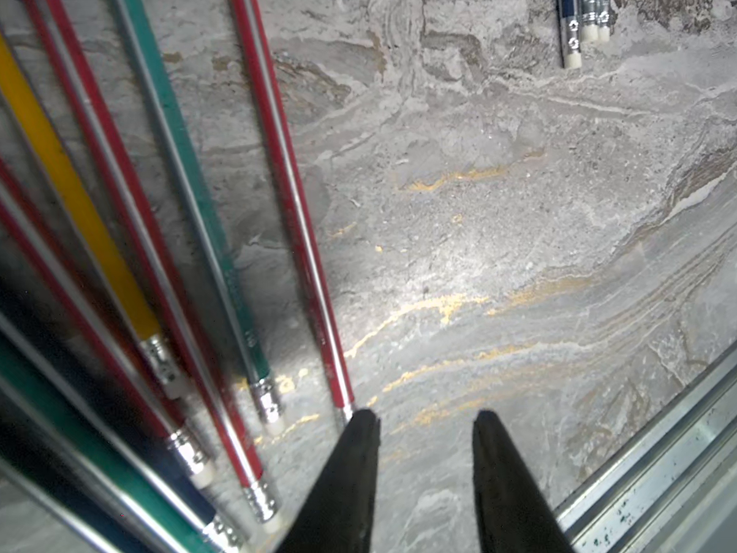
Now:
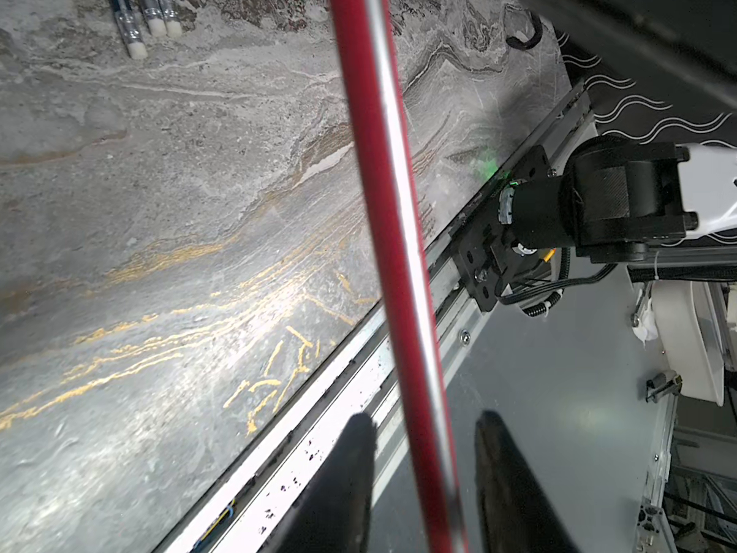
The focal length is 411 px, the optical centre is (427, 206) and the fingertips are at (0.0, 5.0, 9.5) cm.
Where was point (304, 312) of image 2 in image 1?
[644, 364]
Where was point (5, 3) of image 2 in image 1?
[481, 9]
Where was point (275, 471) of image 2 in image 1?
[591, 524]
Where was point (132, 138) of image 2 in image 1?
[547, 156]
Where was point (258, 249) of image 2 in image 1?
[620, 289]
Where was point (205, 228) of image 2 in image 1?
[584, 259]
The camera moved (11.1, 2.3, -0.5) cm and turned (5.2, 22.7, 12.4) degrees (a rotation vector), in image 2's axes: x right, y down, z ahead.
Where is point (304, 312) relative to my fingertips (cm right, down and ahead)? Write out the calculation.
In image 1: (644, 364)
Lens distortion: small
With the camera's turn undone = (644, 364) rotated by (-5.2, -22.7, -12.4) degrees = (497, 355)
Shift in x = 497 - 304 = 193 px
Pixels from centre = 497 - 427 = 70 px
Depth = (focal length * move right - pixels from centre * move ahead) / shift = (411 * 11.1 - 70 * (-0.5)) / 193 = (4562.1 - (-35)) / 193 = 4597.1 / 193 = 23.8 cm
Right of the camera ≈ -7.1 cm
Down from the camera ≈ 5.7 cm
From the fingertips = (right, down, depth) - fingertips = (-7.1, 5.7, 23.8) - (0.0, 5.0, 9.5) = (-7.1, 0.7, 14.3) cm
Is that point where the fingertips would close? no
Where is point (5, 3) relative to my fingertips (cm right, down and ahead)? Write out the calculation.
In image 1: (481, 9)
Lens distortion: small
With the camera's turn undone = (481, 9) rotated by (-5.2, -22.7, -12.4) degrees = (277, 56)
Shift in x = 277 - 5 = 272 px
Pixels from centre = 277 - 427 = -150 px
Depth = (focal length * move right - pixels from centre * move ahead) / shift = (411 * 11.1 - (-150) * (-0.5)) / 272 = (4562.1 - 75) / 272 = 4487.1 / 272 = 16.5 cm
Right of the camera ≈ -17.0 cm
Down from the camera ≈ -7.6 cm
From the fingertips = (right, down, depth) - fingertips = (-17.0, -7.6, 16.5) - (0.0, 5.0, 9.5) = (-17.0, -12.6, 7.0) cm
Is that point where the fingertips would close? no
